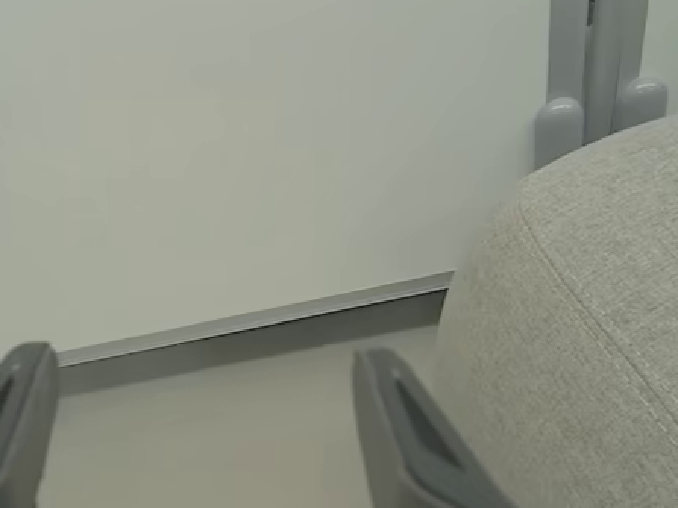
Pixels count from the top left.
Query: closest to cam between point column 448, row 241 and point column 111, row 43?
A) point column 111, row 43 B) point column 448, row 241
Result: A
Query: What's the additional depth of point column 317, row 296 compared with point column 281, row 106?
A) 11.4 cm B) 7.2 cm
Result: A
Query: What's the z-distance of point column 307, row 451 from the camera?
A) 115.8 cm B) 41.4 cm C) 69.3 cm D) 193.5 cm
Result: C
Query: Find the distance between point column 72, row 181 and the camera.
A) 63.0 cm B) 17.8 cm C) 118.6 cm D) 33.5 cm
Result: A
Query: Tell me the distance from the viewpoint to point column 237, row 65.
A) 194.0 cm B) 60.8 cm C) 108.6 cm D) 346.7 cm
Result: B
